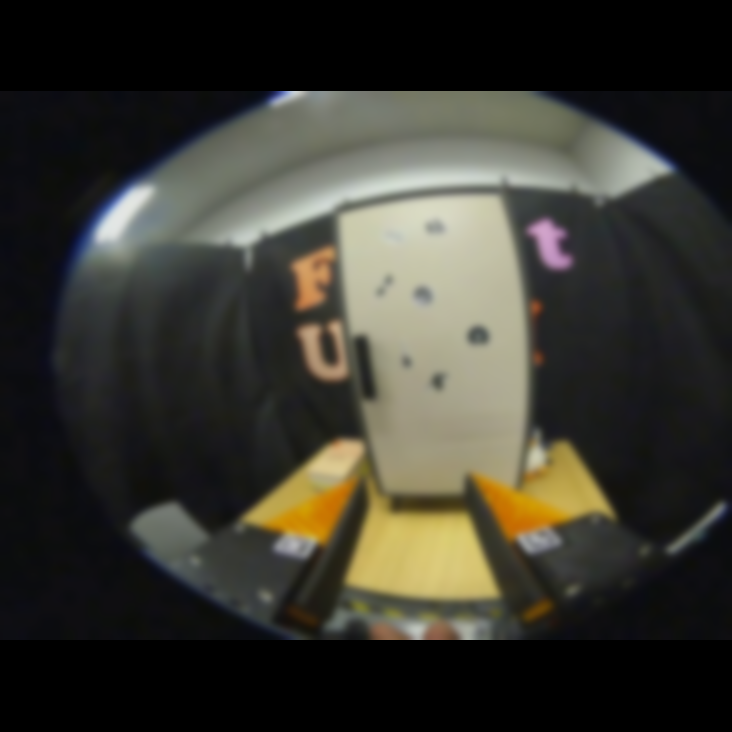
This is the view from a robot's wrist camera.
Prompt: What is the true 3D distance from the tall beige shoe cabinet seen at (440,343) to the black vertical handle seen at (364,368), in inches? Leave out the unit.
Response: 5.4

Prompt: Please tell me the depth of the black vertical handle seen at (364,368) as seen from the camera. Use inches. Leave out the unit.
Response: 17.1

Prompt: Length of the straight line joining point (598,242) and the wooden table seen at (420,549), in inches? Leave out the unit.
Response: 57.3

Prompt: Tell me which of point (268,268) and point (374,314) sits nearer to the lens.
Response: point (374,314)

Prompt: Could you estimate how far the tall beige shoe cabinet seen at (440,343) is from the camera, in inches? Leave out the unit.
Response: 15.4

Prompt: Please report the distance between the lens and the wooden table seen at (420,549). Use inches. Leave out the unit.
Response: 17.3

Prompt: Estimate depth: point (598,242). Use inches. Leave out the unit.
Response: 22.9

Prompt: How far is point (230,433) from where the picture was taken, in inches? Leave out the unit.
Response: 41.6

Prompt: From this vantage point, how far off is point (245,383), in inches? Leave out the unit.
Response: 46.0

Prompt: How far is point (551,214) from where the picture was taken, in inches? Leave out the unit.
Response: 25.8

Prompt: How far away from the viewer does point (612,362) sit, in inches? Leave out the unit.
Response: 26.2

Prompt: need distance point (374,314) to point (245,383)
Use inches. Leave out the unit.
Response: 39.4

